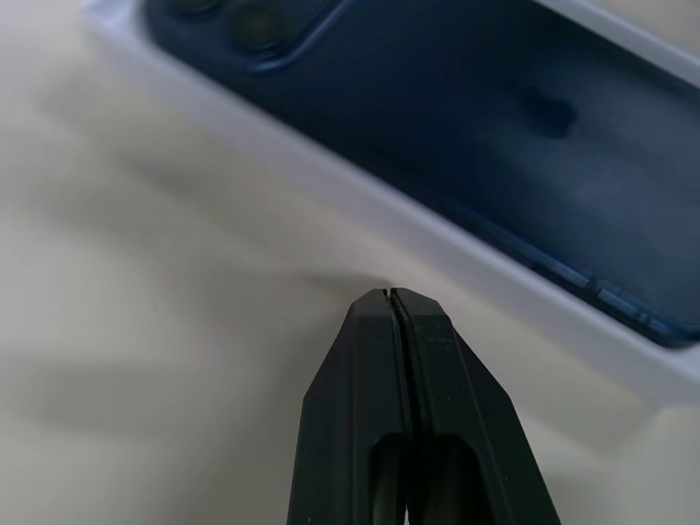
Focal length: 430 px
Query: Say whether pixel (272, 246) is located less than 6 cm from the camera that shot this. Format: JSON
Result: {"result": false}
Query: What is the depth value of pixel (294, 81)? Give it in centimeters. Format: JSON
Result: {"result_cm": 9.1}
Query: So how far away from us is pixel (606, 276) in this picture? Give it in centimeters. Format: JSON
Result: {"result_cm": 8.6}
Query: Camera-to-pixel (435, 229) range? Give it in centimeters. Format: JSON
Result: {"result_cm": 9.0}
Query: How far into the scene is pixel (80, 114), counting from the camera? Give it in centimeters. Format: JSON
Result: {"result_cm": 9.9}
